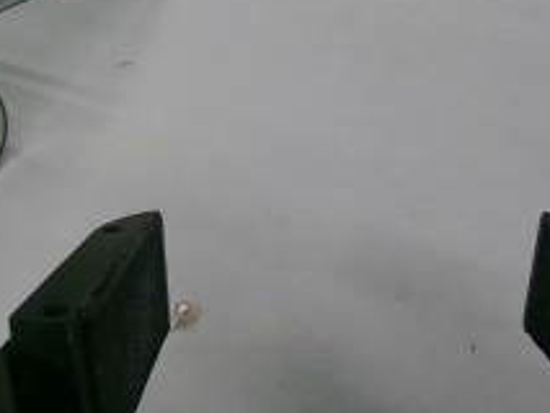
Any idea how far the tiny pale bead seen at (184, 311) is from the point at (533, 114)? A rough figure will do.
Answer: 5 inches
Work out how far the point at (512, 290) is from the camera's viewpoint. A rough figure will do.
Answer: 6 inches
Check whether the distance from the camera to the point at (404, 27) exceeds 4.8 inches.
Answer: Yep
Determine whether the tiny pale bead seen at (184, 311) is positioned at a distance of less than 3 inches from the camera.
Answer: Nope
Okay, the point at (533, 114) versus the point at (352, 383): which one's closer to the camera?
Answer: The point at (352, 383)
Estimate depth: the point at (287, 329). A rough figure will do.
Answer: 6 inches
What distance separates the point at (383, 16) from the camera? A rough figure will do.
Answer: 8 inches
What is the depth value of the point at (398, 86)? A rough figure will do.
Answer: 7 inches
